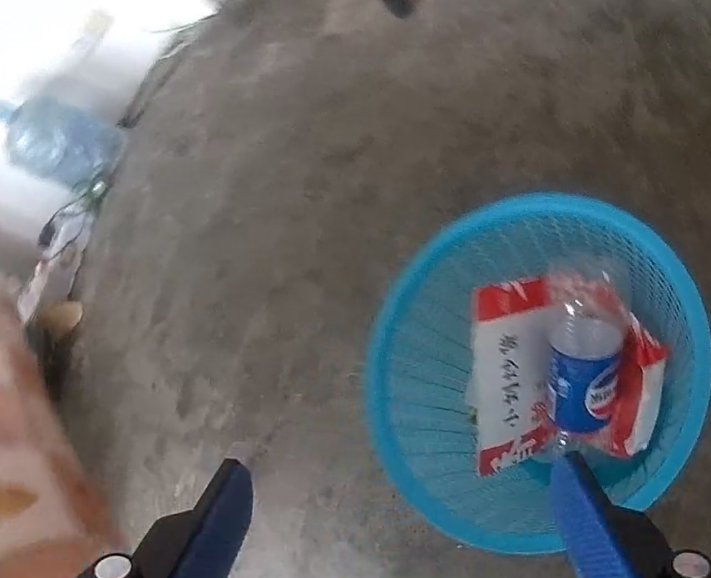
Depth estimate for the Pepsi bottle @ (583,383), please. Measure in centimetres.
37.1 cm
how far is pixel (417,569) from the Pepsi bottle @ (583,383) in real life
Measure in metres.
0.325 m
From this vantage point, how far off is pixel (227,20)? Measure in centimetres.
148.6 cm
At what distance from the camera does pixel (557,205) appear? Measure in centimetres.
35.5 cm
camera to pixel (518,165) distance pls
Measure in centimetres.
64.6 cm
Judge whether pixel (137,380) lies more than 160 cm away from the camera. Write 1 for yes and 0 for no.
0
